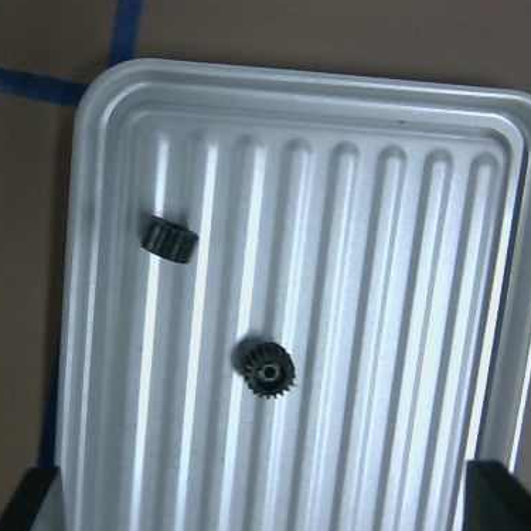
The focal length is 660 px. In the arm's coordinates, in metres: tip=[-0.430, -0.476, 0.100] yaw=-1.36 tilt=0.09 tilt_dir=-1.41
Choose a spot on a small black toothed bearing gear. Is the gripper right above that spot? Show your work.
Small black toothed bearing gear: pixel (269, 370)
Where the gripper would land: (217, 355)
Offset right in the picture: about 0.021 m
Offset up in the picture: about -0.008 m
Picture right, in the arm's axes = (cos(yaw), sin(yaw)) = (cos(-1.36), sin(-1.36)) = (0.209, -0.978)
Picture up, in the arm's axes = (-sin(yaw), cos(yaw)) = (0.978, 0.209)
Move = offset right * picture right + offset up * picture up = 0.021 * (0.209, -0.978) + (-0.008) * (0.978, 0.209) = (-0.003, -0.022) m
Target = tip + move = (-0.430, -0.476) + (-0.003, -0.022) = (-0.433, -0.498) m
Distance to move = sqrt((-0.003)^2 + (-0.022)^2) = 0.022 m
Lined up (within 0.02 m)? 0.022 >= 0.02, so no
